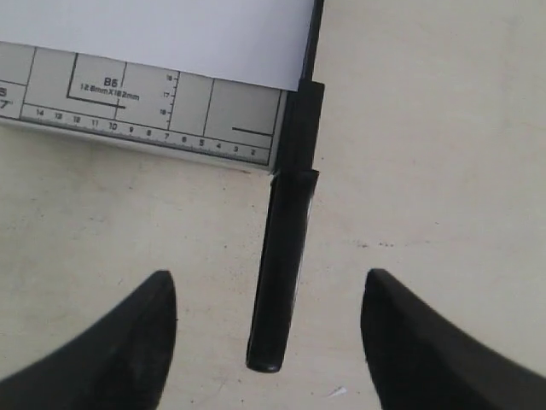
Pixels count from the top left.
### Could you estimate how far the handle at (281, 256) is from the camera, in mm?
192mm from the camera.

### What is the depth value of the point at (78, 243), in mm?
Depth: 269mm.

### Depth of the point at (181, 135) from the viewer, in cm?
Somewhere near 24.0cm.

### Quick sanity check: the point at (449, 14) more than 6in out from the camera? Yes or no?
yes

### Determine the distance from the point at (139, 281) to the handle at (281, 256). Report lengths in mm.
Around 122mm.

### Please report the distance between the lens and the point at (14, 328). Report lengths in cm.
Depth: 26.3cm.

